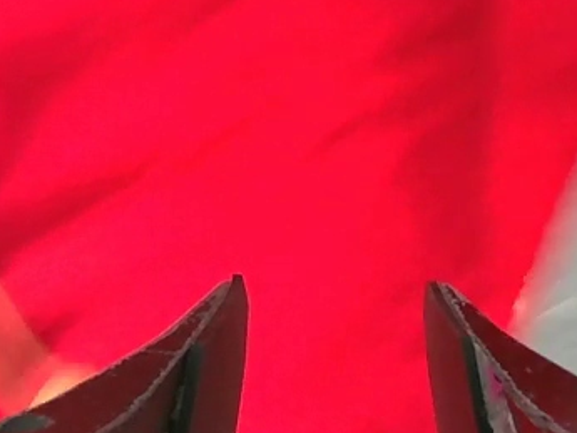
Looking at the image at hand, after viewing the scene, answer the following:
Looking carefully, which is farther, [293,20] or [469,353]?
[293,20]

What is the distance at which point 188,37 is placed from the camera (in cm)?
22.1

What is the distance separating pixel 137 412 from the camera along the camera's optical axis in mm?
80

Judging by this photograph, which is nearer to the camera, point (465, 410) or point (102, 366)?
point (465, 410)

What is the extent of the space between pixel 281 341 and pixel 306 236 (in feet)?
0.144

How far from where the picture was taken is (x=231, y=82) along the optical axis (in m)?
0.223

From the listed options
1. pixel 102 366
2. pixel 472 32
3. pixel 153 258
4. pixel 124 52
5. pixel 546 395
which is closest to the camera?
pixel 546 395

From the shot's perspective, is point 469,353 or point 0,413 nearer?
point 469,353

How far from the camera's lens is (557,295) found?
8.79 inches

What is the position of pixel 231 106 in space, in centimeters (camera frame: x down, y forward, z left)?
(-3.8, 22.5, 1.9)

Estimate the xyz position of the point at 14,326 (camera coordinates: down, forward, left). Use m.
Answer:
(0.044, 0.273, 0.110)

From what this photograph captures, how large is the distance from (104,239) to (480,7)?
15.8 centimetres

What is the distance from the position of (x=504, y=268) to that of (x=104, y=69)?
0.507 feet

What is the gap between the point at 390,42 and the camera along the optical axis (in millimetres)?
207

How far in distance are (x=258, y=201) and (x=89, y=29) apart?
3.22 inches

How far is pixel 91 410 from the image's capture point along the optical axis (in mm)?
81

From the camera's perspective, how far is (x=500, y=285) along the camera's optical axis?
225 millimetres

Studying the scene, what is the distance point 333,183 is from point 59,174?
0.333ft

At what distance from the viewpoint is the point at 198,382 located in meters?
0.098

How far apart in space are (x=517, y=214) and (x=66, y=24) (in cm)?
16.7

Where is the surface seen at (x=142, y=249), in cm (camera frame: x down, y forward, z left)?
(1.2, 25.0, 5.4)

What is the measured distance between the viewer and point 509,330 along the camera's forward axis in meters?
0.230

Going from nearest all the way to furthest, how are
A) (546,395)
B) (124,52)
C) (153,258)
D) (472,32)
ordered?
(546,395) → (472,32) → (124,52) → (153,258)
